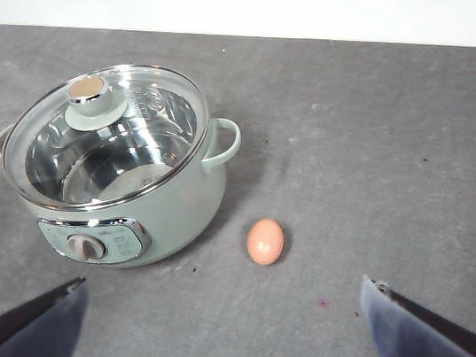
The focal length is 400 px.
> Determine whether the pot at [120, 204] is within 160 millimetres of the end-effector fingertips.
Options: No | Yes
No
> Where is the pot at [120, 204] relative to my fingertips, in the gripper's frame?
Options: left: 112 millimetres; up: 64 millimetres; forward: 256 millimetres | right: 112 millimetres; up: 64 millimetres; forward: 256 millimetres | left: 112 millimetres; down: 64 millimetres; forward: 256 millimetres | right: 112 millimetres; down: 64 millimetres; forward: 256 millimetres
left: 112 millimetres; down: 64 millimetres; forward: 256 millimetres
